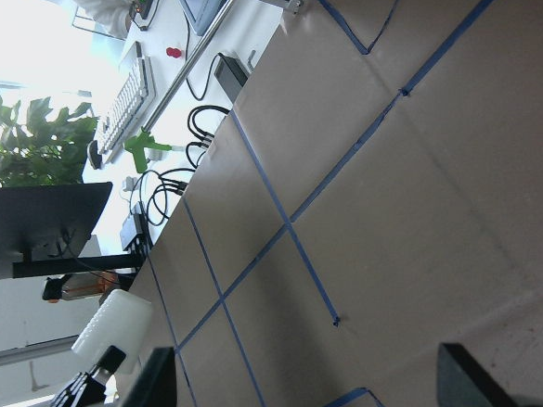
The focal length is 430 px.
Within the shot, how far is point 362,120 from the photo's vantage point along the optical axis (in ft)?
1.692

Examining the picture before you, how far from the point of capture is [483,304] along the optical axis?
1.349ft

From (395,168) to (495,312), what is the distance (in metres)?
0.176

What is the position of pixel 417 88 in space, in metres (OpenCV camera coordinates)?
(0.155, -0.122, 0.457)

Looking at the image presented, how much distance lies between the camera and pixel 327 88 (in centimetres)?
55.9

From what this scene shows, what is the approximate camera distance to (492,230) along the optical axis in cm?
40.2

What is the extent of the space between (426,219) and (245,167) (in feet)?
1.101

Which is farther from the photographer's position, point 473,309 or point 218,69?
point 218,69

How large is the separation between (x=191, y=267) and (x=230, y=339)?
0.178 m

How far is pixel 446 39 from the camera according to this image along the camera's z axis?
43.0 cm

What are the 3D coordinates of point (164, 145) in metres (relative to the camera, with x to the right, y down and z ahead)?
(-0.267, -0.147, 1.080)

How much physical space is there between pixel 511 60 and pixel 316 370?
0.443 meters

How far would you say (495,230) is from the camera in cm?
39.9

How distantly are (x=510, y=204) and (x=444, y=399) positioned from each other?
30.2 centimetres

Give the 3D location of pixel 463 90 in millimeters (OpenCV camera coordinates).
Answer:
(187, -110, 418)

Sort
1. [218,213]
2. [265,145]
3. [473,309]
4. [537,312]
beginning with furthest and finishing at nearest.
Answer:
1. [218,213]
2. [265,145]
3. [473,309]
4. [537,312]

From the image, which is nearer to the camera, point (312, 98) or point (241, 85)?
point (312, 98)

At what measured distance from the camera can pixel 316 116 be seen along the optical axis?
22.67 inches

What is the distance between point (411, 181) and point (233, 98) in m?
0.450

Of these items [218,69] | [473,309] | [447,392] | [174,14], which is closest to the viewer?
[447,392]

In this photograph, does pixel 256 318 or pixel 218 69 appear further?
pixel 218 69

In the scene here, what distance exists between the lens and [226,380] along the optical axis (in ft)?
2.566

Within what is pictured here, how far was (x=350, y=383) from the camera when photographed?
0.547m
